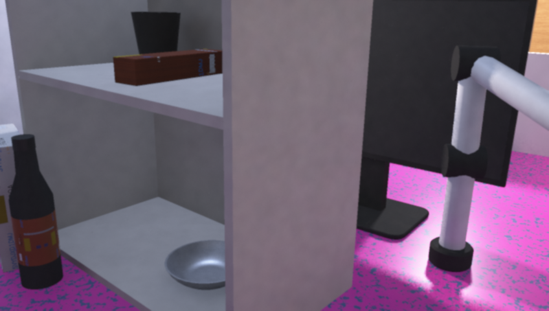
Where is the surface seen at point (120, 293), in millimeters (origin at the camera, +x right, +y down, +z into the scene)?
(-229, 205, 721)

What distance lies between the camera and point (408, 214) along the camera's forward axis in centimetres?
100.5

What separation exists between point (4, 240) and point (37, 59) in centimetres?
29.7

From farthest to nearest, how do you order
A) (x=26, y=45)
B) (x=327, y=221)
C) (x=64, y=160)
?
(x=64, y=160)
(x=26, y=45)
(x=327, y=221)

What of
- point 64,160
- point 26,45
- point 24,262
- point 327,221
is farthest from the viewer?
point 64,160

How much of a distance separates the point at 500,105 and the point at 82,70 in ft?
2.30

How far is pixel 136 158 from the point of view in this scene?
1000 millimetres

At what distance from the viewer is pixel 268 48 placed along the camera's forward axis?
501mm

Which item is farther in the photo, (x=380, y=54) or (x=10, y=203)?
(x=380, y=54)

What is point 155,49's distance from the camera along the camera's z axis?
801 millimetres

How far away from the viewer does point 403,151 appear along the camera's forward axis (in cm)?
94.6

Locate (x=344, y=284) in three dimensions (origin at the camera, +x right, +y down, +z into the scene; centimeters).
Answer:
(10.6, 19.6, 73.8)

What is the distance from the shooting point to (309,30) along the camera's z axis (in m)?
0.55

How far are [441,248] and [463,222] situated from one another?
58mm

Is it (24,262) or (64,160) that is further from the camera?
(64,160)

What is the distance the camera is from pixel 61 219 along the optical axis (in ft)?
2.96

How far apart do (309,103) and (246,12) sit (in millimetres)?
149

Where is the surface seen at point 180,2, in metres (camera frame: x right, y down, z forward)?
(-0.171, -0.277, 0.881)

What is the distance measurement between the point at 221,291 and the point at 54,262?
261 millimetres

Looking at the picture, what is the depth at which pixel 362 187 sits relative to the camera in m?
1.03

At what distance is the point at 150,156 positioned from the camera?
102.5 cm
